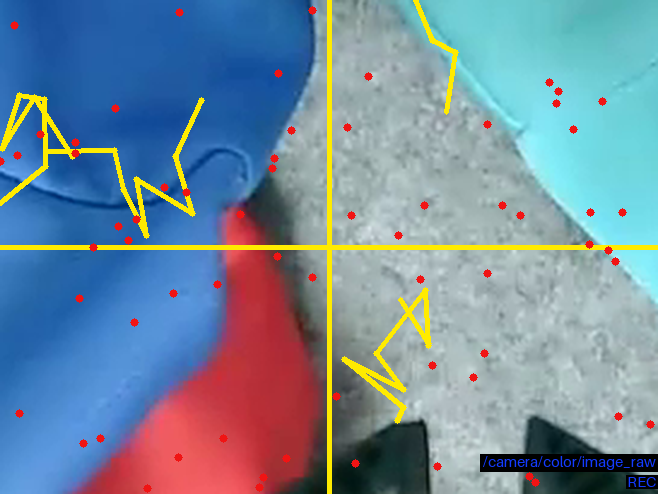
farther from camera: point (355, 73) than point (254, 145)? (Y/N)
Y
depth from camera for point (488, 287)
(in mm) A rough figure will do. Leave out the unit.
203
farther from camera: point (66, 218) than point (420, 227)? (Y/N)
N
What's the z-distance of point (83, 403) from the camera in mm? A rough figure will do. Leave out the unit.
141
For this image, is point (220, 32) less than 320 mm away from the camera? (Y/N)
Y
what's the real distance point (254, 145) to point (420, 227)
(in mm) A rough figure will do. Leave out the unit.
57
